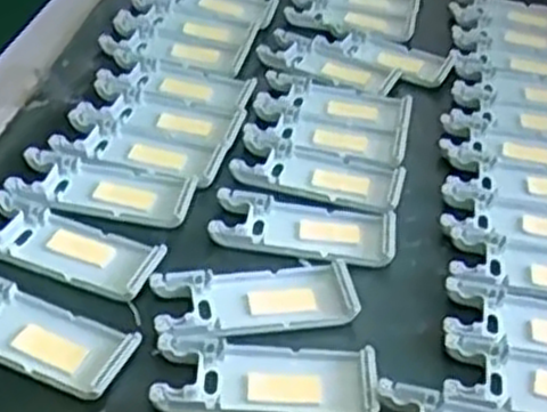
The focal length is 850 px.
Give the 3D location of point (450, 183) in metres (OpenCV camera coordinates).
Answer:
(0.110, -0.014, 0.524)

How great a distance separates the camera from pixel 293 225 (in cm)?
49.9

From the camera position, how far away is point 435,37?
26.45 inches

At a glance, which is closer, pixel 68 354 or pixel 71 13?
pixel 68 354

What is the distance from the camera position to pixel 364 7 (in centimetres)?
70.9

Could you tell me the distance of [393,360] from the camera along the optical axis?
1.411ft

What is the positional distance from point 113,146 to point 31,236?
3.61 inches

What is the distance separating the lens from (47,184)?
19.86 inches

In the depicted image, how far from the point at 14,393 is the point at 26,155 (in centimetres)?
16.8

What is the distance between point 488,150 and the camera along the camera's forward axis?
1.848ft

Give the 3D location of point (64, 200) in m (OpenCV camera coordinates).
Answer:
(-0.121, -0.003, 0.496)

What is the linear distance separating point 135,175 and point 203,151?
0.050 metres

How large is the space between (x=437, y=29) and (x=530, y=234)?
24.5 cm

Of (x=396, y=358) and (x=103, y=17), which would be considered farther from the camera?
(x=103, y=17)

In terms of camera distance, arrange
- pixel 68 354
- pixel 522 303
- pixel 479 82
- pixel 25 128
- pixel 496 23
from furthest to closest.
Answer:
pixel 496 23 > pixel 479 82 > pixel 25 128 > pixel 522 303 > pixel 68 354

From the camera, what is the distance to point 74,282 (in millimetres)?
450

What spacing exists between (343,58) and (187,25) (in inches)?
4.94

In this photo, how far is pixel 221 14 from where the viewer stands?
679 millimetres

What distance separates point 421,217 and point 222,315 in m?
0.146

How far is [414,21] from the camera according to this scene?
2.269 ft

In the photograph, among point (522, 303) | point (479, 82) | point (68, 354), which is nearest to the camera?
point (68, 354)

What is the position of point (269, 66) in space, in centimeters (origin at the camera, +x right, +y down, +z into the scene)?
(-0.3, -10.2, 62.0)

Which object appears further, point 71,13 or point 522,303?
point 71,13
